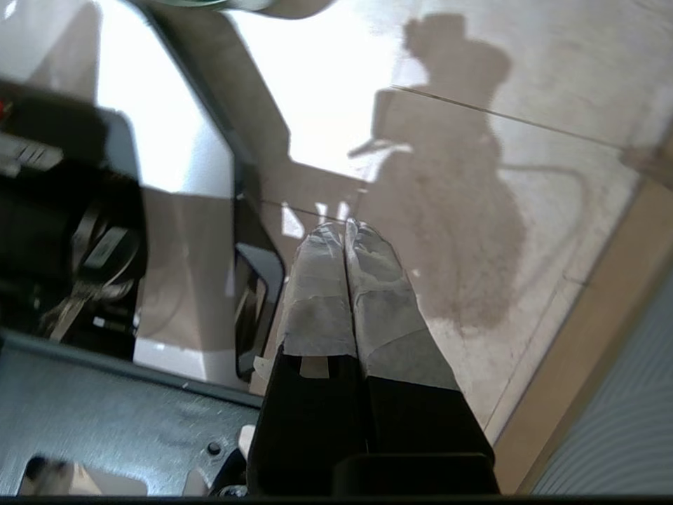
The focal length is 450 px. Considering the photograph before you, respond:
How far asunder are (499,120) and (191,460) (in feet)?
1.941

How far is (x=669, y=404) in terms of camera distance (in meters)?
0.558

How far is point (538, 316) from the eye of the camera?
751 millimetres

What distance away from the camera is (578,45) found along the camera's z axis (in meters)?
0.610

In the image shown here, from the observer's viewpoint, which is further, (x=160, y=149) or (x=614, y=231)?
(x=614, y=231)

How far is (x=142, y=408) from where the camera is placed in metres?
0.208

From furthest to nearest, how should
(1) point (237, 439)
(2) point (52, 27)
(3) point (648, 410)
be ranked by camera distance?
(3) point (648, 410) > (2) point (52, 27) > (1) point (237, 439)

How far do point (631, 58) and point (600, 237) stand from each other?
245 millimetres

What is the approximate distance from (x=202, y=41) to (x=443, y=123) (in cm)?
35.5

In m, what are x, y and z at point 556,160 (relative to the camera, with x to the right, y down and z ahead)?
(0.306, -0.129, 0.660)

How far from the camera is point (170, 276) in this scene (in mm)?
455

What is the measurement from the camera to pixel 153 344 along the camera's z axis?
485 mm

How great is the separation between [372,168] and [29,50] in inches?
17.21

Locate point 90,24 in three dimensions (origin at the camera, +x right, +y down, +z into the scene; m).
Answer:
(-0.212, -0.196, 0.375)

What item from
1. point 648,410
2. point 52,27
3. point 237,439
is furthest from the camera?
point 648,410

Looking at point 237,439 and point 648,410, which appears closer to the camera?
point 237,439

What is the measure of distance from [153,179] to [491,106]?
0.458 m

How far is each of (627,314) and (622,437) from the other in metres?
0.162

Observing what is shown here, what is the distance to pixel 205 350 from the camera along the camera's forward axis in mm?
490

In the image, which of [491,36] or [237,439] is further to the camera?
[491,36]

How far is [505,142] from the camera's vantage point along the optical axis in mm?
653

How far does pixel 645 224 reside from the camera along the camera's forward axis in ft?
2.136

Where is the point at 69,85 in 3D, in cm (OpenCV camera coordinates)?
(-24.2, -15.1, 39.3)
